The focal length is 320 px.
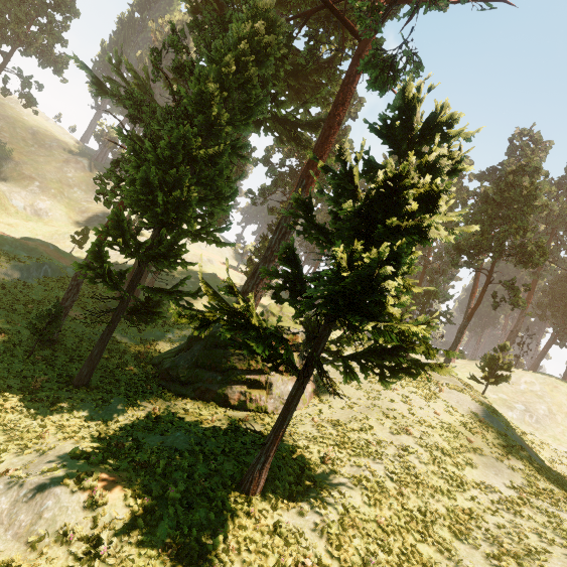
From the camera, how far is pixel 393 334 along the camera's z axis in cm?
816

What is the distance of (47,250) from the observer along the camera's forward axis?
34.7 m

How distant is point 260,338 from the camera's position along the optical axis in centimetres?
1016

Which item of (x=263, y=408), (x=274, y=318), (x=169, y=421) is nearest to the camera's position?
(x=169, y=421)

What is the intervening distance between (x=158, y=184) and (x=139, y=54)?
266 feet

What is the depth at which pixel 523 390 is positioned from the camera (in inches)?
1380

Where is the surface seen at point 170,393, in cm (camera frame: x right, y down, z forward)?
(-697, 682, 1992)

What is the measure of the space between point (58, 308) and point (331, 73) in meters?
31.8

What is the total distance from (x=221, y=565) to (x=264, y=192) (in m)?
40.4

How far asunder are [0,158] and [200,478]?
69.1 m

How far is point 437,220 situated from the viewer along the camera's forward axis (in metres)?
8.25

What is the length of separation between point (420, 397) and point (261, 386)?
11218 mm

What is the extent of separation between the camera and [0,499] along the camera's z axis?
931 centimetres

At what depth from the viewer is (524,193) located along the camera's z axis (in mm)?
31774

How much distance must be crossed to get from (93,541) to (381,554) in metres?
8.67

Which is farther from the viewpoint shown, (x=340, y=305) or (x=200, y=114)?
(x=200, y=114)

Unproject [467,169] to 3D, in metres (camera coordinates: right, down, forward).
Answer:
(6.44, -3.96, 11.24)

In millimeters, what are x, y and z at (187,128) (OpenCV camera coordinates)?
(-4688, -7600, 16114)

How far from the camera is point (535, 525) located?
1325 cm

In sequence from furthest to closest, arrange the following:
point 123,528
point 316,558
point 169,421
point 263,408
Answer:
point 263,408, point 169,421, point 316,558, point 123,528

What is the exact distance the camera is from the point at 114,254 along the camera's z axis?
168 ft

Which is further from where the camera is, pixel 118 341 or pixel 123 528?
pixel 118 341

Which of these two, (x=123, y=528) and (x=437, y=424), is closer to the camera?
(x=123, y=528)
